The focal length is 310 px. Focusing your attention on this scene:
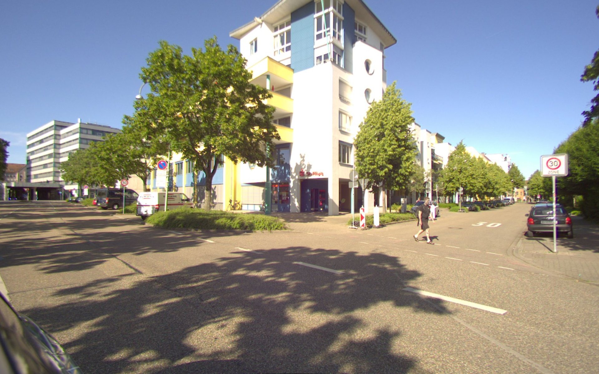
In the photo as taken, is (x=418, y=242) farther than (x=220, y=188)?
No

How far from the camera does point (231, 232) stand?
14.5 meters

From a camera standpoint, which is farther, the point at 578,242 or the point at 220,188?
the point at 220,188

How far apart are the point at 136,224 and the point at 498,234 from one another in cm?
2025

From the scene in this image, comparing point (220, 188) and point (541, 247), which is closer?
point (541, 247)

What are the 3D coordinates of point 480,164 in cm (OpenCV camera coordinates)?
(3039, -336, 5087)

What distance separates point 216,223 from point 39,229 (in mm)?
8953

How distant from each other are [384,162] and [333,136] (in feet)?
19.7

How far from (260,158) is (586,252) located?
13.9 metres

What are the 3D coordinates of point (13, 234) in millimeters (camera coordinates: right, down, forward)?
(-11880, 2010, 13128)

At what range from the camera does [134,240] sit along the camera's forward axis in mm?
11317

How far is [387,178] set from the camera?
2264 cm

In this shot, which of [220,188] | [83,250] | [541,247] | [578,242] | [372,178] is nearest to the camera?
[83,250]

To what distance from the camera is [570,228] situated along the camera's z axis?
42.2ft

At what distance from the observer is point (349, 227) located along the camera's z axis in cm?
1745

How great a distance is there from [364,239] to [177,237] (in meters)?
7.70

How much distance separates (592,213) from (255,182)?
91.7 ft

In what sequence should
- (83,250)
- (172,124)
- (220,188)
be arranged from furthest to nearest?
1. (220,188)
2. (172,124)
3. (83,250)

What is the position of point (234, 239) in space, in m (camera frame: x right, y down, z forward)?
(-2.34, 2.04, 12.16)

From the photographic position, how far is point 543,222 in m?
13.3

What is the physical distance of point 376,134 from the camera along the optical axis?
22012mm

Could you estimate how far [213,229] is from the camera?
1481 cm

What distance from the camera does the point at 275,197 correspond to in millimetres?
29952
